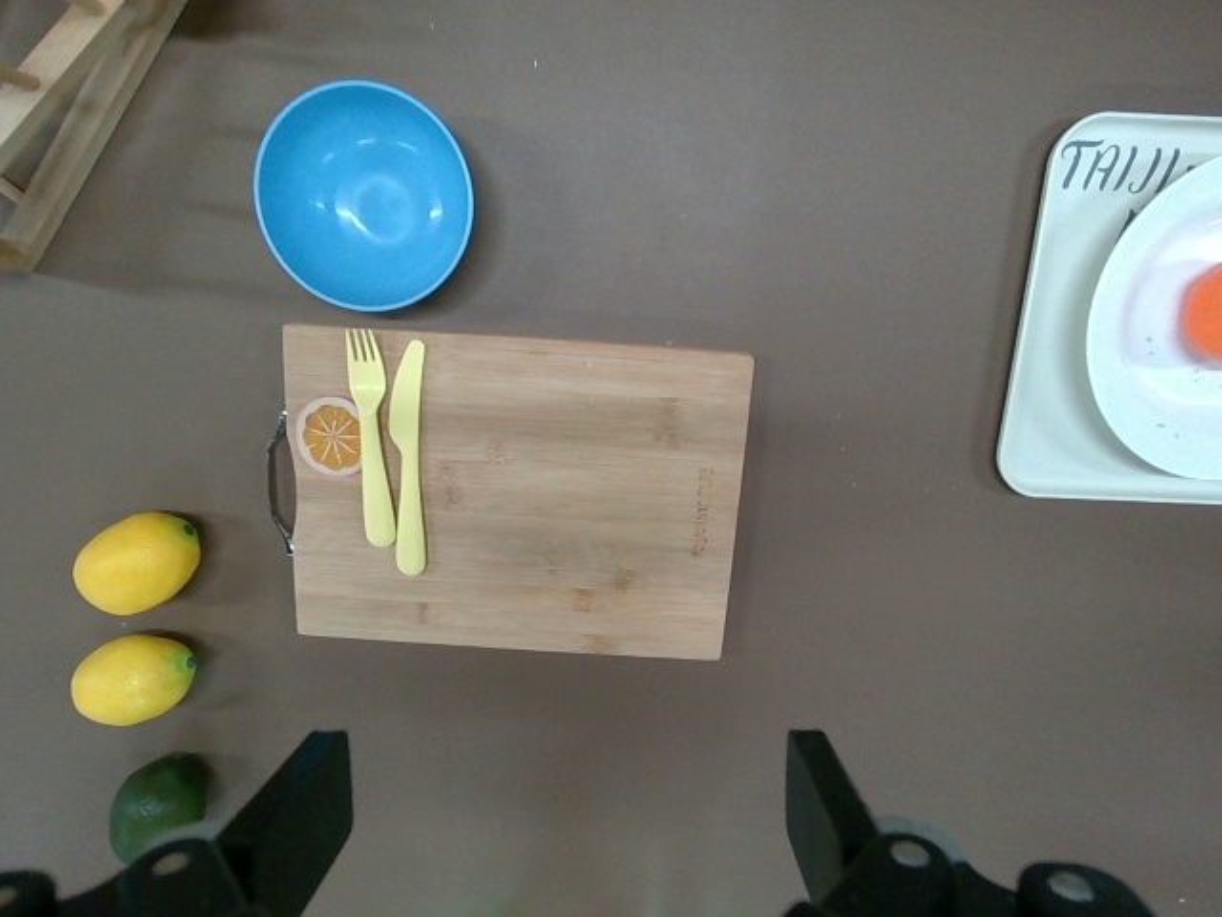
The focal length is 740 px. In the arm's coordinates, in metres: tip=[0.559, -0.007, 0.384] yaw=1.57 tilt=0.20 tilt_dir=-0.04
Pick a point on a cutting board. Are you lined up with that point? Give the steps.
Cutting board: pixel (583, 463)
Where the gripper would land: (605, 406)
Gap right in the picture ≈ -0.017 m
Gap up in the picture ≈ -0.042 m
Picture right, in the arm's axes = (cos(yaw), sin(yaw)) = (cos(1.57), sin(1.57)) = (0.001, 1.000)
Picture up, in the arm's axes = (-sin(yaw), cos(yaw)) = (-1.000, 0.001)
Move = gap right · picture right + gap up · picture up = -0.017 · (0.001, 1.000) + (-0.042) · (-1.000, 0.001) = (0.042, -0.017) m
New position = tip + move = (0.559, -0.007) + (0.042, -0.017) = (0.601, -0.024) m
Distance to move = √(0.042² + (-0.017)²) = 0.045 m
Lined up (within 0.02 m)? 0.045 ≥ 0.02, so no
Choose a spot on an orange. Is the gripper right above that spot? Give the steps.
Orange: pixel (329, 428)
Where the gripper would land: (605, 406)
Gap right in the picture ≈ -0.196 m
Gap up in the picture ≈ -0.011 m
Picture right, in the arm's axes = (cos(yaw), sin(yaw)) = (cos(1.57), sin(1.57)) = (0.001, 1.000)
Picture up, in the arm's axes = (-sin(yaw), cos(yaw)) = (-1.000, 0.001)
Move = gap right · picture right + gap up · picture up = -0.196 · (0.001, 1.000) + (-0.011) · (-1.000, 0.001) = (0.011, -0.196) m
New position = tip + move = (0.559, -0.007) + (0.011, -0.196) = (0.570, -0.203) m
Distance to move = √(0.011² + (-0.196)²) = 0.196 m
Lined up (within 0.02 m)? 0.196 ≥ 0.02, so no
